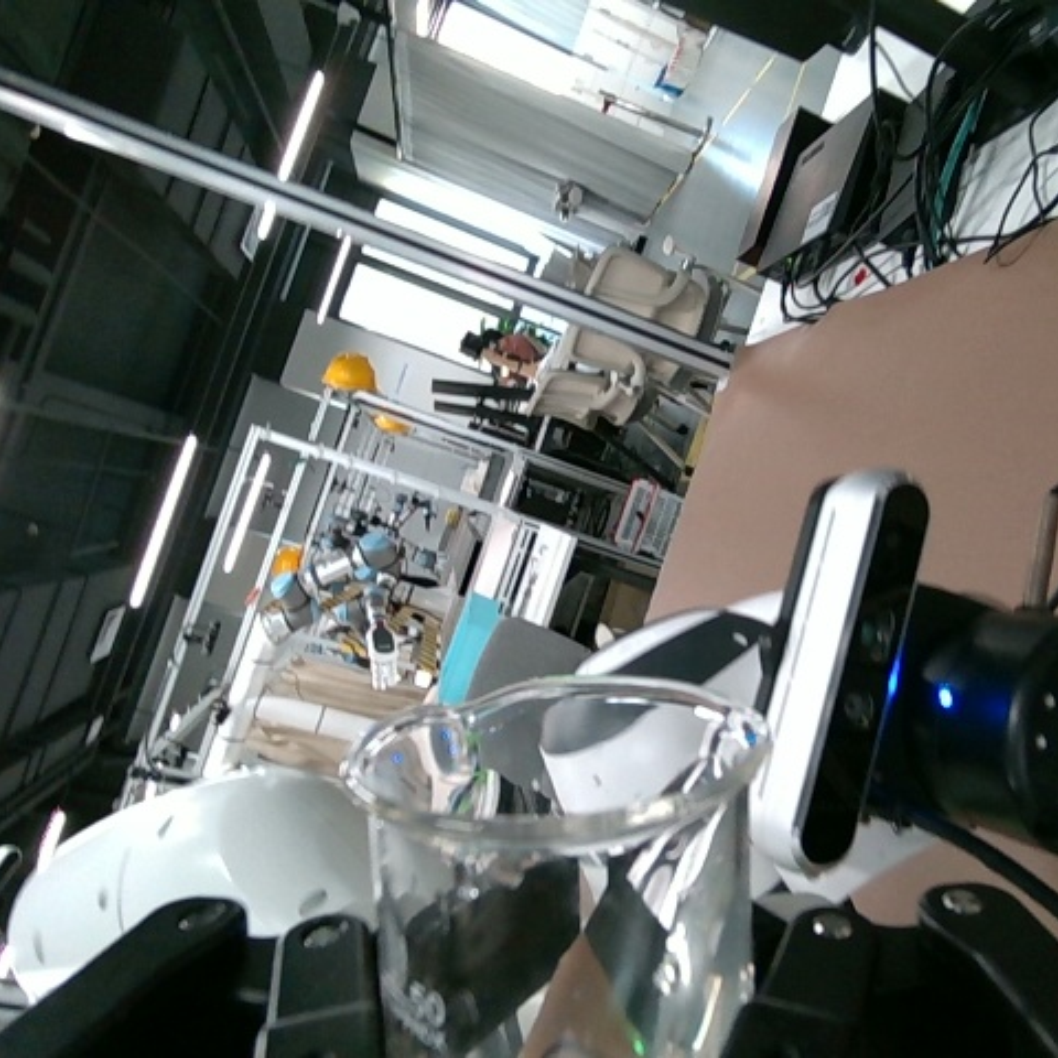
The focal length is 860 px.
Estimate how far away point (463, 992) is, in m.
0.092
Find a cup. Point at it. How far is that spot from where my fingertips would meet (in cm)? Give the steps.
Where the fingertips would meet: pixel (599, 843), depth ≈ 16.4 cm
Cup: pixel (558, 821), depth ≈ 9.2 cm
Ahead = object depth − fingertip depth = 9.2 − 16.4 = -7.2 cm
Right of the fingertips ≈ 0.0 cm
Down from the fingertips ≈ -2.9 cm
Distance = √(ahead² + right² + down²) = √((-7.2)² + 0.0² + (-2.9)²) = 7.8 cm
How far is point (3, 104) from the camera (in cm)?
110.2
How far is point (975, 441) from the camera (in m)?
0.661
